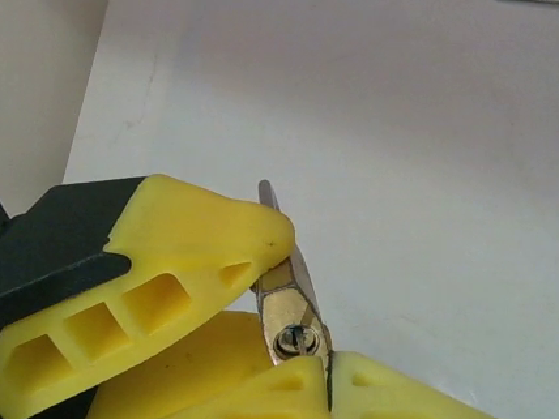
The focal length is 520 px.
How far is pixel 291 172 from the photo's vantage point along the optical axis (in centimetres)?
31.5

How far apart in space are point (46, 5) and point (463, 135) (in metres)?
0.613

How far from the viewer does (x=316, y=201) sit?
0.293 meters

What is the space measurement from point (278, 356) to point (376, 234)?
0.156 m

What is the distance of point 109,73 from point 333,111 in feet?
1.324

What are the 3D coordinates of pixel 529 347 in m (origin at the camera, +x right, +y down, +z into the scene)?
(0.095, 0.053, 0.187)

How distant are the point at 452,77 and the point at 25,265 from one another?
19.4 cm

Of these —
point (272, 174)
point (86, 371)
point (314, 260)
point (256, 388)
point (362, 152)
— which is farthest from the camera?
point (272, 174)

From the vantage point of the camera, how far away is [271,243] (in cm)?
10.7

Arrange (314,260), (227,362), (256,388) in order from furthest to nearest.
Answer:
(314,260) > (227,362) > (256,388)

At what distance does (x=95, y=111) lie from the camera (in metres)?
0.630

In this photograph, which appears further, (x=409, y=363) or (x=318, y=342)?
(x=409, y=363)

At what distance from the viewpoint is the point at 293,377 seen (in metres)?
0.082

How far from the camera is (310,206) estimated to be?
298 millimetres

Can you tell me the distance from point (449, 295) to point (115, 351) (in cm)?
15.6

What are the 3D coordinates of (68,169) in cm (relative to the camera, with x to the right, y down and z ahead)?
(-27.1, -5.3, 68.6)

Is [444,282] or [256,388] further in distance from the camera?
[444,282]

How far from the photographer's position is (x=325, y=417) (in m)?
0.069

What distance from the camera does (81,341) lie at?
100mm

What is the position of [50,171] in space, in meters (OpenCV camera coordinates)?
(-0.311, -0.052, 0.726)

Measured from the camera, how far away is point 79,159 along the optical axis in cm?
65.6

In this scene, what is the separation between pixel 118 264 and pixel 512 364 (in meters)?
0.160

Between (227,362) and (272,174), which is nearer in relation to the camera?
(227,362)
